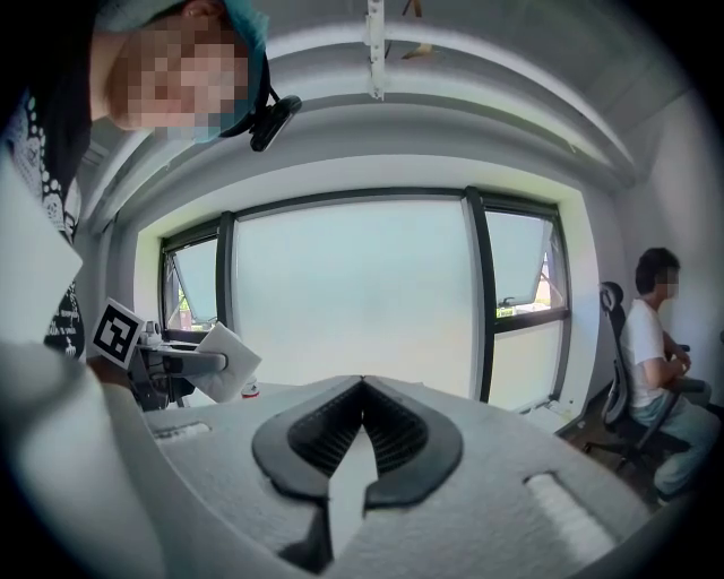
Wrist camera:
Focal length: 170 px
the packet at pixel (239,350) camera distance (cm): 20.5
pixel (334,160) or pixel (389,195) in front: pixel (334,160)
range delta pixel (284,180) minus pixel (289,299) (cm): -24.9
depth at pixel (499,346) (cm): 94.6
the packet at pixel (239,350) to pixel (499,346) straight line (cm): 135.2
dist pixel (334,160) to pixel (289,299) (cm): 81.7
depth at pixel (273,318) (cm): 102.3
